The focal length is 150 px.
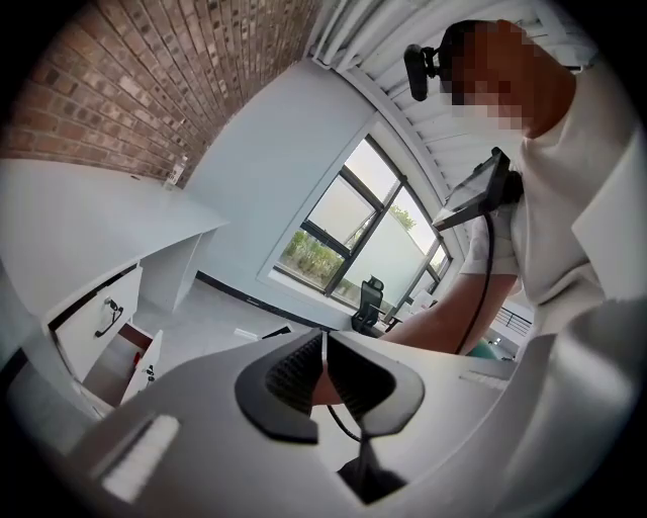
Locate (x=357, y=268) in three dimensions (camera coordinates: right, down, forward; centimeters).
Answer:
(52.9, 19.2, 230.8)

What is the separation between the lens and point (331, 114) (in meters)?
1.29

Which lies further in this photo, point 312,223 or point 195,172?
point 312,223

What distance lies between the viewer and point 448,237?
2696 millimetres

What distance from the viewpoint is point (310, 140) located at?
132.3 cm

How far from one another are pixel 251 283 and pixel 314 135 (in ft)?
5.58

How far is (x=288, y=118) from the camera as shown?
118.2 cm

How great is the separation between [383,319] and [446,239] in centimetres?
222.8

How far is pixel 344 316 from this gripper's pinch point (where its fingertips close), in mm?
2193

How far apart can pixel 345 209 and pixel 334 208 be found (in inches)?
6.58

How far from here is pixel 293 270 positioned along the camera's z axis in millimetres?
1999

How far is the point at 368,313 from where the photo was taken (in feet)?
6.04

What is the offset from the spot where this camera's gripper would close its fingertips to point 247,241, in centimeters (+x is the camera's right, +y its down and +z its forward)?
(-75.5, -20.0, 130.1)

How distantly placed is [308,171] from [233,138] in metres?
0.81

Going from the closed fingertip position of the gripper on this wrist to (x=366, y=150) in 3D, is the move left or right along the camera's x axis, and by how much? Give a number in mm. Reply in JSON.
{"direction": "right", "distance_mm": 607}

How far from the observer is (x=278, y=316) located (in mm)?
1747

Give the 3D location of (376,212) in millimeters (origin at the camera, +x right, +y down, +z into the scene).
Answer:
(800, -647, 2164)

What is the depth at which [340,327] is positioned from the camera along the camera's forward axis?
215.6 cm

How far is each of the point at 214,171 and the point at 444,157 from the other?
2.82 m

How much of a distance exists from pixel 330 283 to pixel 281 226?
1.15 metres

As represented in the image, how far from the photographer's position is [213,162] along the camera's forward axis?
1.09m

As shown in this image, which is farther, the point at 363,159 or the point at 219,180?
the point at 363,159

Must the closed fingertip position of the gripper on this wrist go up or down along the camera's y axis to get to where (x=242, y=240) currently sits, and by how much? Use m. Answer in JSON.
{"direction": "up", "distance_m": 0.210}

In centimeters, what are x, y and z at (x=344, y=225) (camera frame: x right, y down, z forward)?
(29.4, -43.2, 207.5)
